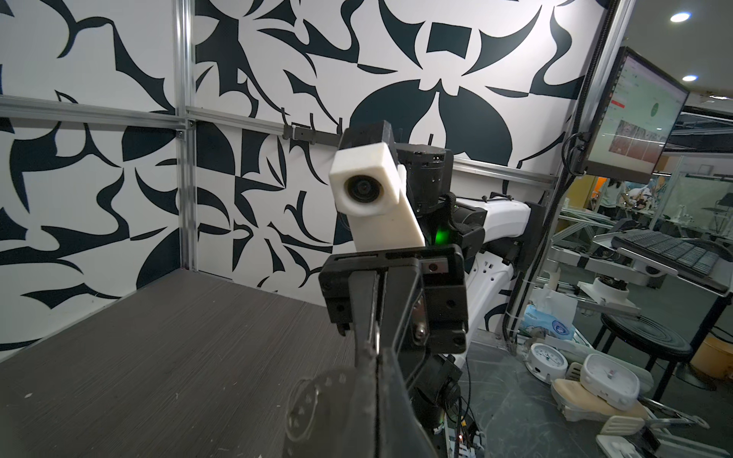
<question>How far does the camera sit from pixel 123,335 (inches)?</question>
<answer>roughly 21.3 inches</answer>
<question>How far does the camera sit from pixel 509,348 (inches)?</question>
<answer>roughly 27.9 inches</answer>
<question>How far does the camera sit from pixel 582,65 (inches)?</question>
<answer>roughly 23.2 inches</answer>
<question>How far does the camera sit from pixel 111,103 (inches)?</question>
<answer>roughly 22.3 inches</answer>
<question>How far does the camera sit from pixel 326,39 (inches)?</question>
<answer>roughly 25.7 inches</answer>
